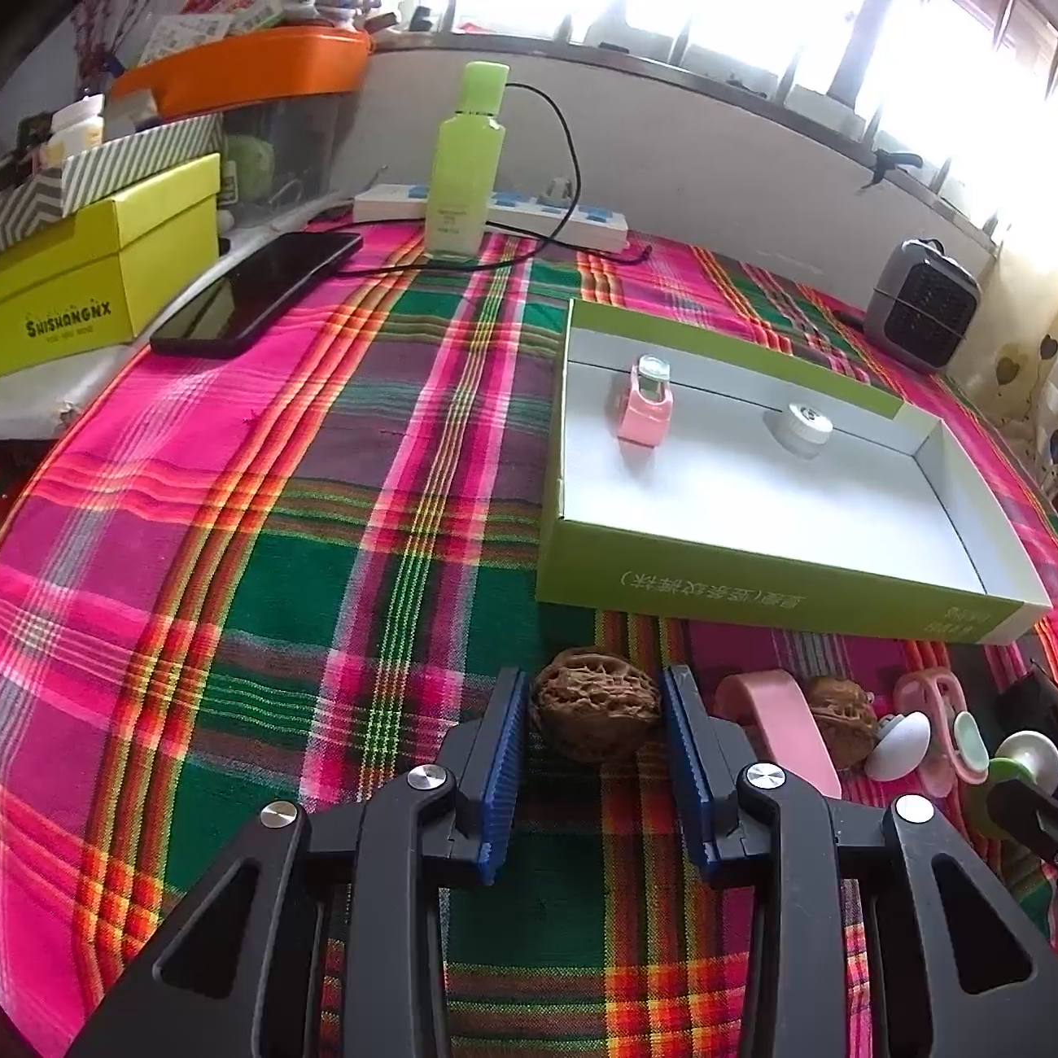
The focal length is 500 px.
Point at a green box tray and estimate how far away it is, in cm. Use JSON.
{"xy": [756, 587], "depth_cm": 14.2}
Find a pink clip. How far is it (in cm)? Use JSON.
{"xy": [646, 404], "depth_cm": 19.2}
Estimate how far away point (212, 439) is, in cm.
15.6
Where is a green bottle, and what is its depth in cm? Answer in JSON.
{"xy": [462, 163], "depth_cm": 25.2}
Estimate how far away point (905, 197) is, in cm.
46.9
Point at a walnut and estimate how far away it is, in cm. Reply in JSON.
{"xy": [593, 709], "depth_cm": 10.6}
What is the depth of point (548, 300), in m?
0.28
